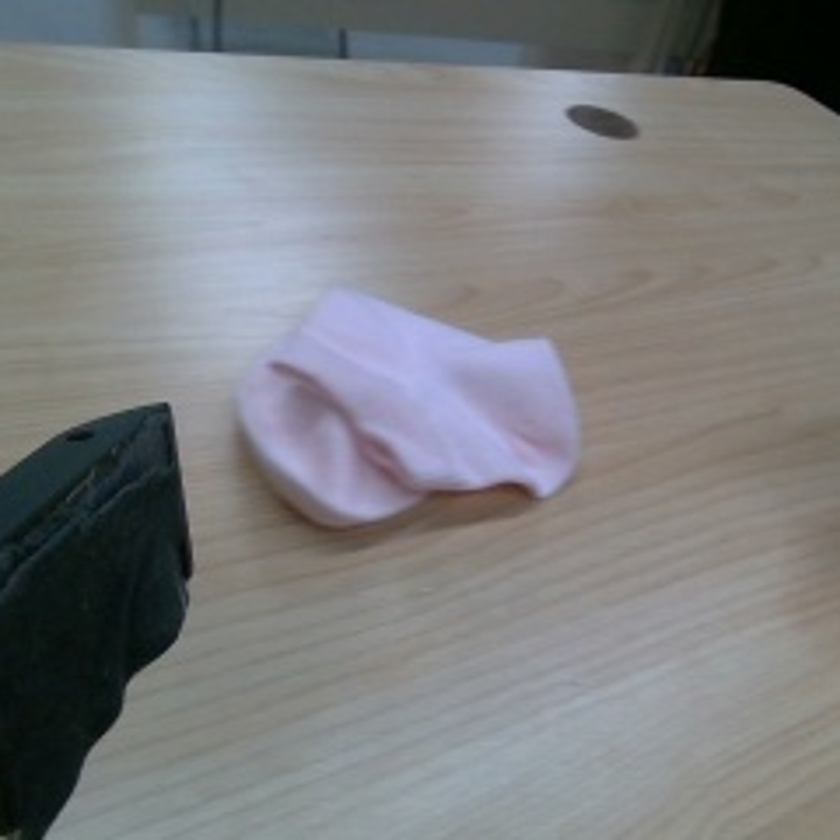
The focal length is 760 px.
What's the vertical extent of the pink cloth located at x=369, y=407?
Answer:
26 mm
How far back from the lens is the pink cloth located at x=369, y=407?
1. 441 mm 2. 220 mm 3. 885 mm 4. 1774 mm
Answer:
2.
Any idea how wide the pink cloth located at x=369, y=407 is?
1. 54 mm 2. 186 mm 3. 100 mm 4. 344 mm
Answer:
3.
